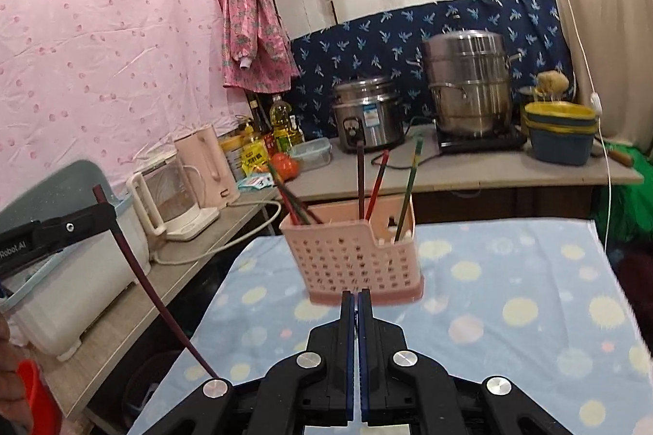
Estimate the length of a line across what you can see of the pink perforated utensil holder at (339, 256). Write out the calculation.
Real size: about 13.3 cm
Edge pixels: (345, 201), (356, 290)
Size in the image = sqrt((356 - 345)^2 + (290 - 201)^2) = 90 px
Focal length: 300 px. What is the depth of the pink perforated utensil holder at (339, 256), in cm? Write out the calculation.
Distance = focal length * real size / size in the image = 300 * 13.3 / 90 = 44.3 cm
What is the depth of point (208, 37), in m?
0.983
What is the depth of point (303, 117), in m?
1.369
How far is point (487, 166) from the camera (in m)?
0.736
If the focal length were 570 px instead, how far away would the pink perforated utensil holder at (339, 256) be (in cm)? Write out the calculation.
Distance = focal length * real size / size in the image = 570 * 13.3 / 90 = 84.2 cm
